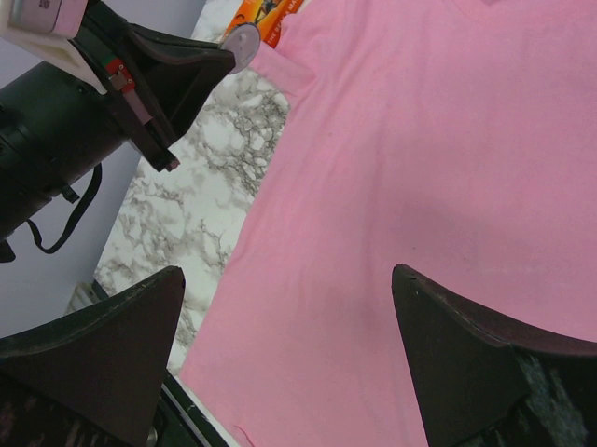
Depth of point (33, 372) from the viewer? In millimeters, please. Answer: 66 mm.
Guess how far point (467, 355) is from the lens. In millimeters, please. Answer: 81 mm.
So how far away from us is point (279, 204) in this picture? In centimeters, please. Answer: 47.4 cm.
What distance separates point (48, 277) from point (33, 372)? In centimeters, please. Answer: 78.1 cm.
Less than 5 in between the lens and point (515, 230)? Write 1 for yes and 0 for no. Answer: 0
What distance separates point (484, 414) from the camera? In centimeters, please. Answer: 7.4 cm.
